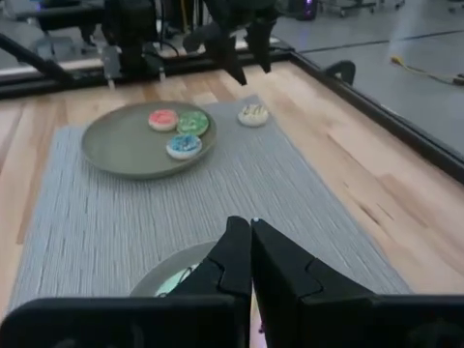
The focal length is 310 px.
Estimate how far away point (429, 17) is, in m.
4.332
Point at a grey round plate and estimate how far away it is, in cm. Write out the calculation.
Position in the image: (123, 145)
Opposite edges: (82, 140), (215, 140)
Size in pixels = 215 - 82 = 133 px
Actual size: about 19.4 cm
Depth = focal length * actual size / size in pixels = 310 * 19.4 / 133 = 45.2 cm
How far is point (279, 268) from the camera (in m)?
0.070
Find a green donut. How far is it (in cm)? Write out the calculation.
Position in the image: (193, 124)
Opposite edges: (178, 123), (208, 123)
Size in pixels = 208 - 178 = 30 px
Actual size: about 4.7 cm
Depth = focal length * actual size / size in pixels = 310 * 4.7 / 30 = 48.6 cm
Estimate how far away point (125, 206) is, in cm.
37.8
